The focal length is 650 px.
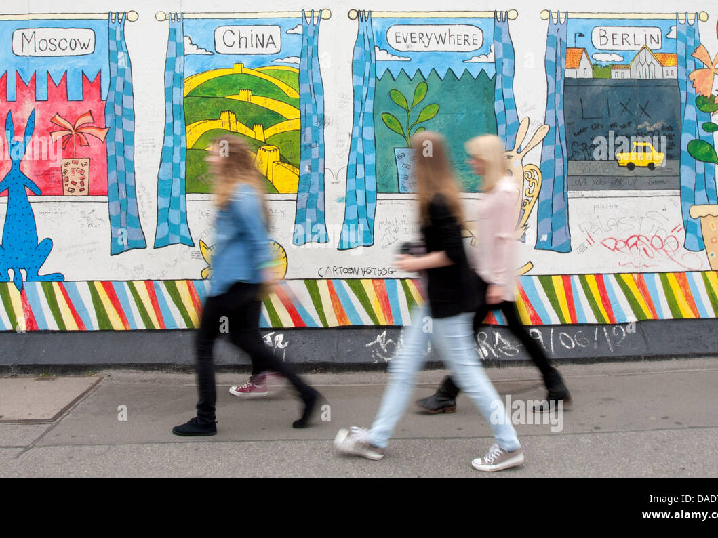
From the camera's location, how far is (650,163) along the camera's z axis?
245 inches

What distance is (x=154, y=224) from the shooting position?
19.5 ft

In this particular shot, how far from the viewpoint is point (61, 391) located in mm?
5074

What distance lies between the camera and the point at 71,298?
5.88 m

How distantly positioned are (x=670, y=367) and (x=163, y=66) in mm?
5298

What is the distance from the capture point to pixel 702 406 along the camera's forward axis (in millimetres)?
4638

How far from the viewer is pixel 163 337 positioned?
583 cm

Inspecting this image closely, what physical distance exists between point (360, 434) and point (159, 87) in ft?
12.9

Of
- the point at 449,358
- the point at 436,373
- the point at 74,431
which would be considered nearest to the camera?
the point at 449,358

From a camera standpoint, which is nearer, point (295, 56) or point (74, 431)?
point (74, 431)

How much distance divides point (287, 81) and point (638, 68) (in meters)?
3.30

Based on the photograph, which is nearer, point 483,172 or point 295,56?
point 483,172

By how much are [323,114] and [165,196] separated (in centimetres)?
166

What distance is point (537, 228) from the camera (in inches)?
243

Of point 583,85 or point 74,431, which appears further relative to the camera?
point 583,85

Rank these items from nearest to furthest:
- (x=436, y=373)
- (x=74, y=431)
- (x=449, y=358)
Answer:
(x=449, y=358), (x=74, y=431), (x=436, y=373)

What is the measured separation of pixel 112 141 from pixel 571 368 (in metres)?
4.68

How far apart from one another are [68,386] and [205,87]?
2915mm

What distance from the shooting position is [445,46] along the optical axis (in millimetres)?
6075

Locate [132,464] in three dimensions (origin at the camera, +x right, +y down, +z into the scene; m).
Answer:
(-1.28, 1.11, 3.60)

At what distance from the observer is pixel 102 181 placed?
233 inches

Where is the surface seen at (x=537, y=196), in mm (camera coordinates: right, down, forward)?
(1681, -680, 6170)

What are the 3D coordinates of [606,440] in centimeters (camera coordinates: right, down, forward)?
(150, 104, 400)
